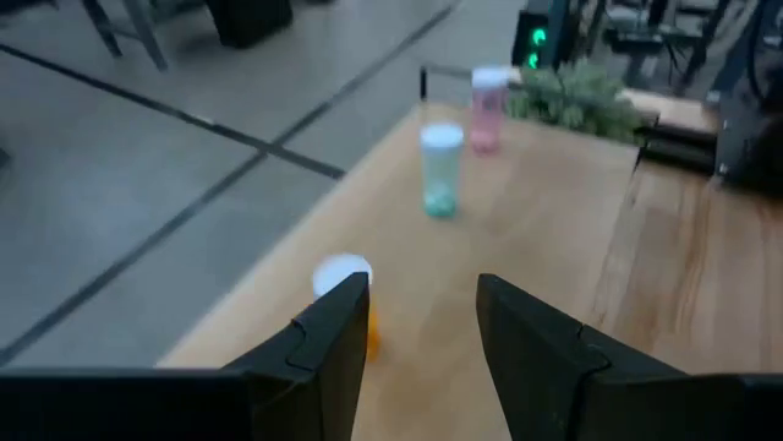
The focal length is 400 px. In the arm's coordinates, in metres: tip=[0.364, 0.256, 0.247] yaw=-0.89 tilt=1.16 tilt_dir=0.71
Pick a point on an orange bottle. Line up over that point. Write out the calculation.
Orange bottle: at (335, 270)
Where the gripper would land: (435, 435)
Gap right in the image ≈ -0.040 m
Gap up in the image ≈ 0.049 m
Image right, in the arm's axes = (cos(yaw), sin(yaw)) = (cos(-0.89), sin(-0.89)) = (0.629, -0.777)
Image up, in the arm's axes = (-sin(yaw), cos(yaw)) = (0.777, 0.629)
Move = gap right × image right + gap up × image up = -0.040 × (0.629, -0.777) + 0.049 × (0.777, 0.629) = (0.013, 0.062) m
Target = tip + move = (0.364, 0.256) + (0.013, 0.062) = (0.377, 0.318) m
Length of the move = √(0.013² + 0.062²) = 0.063 m
Lined up already (within 0.02 m)? 0.063 ≥ 0.02, so no
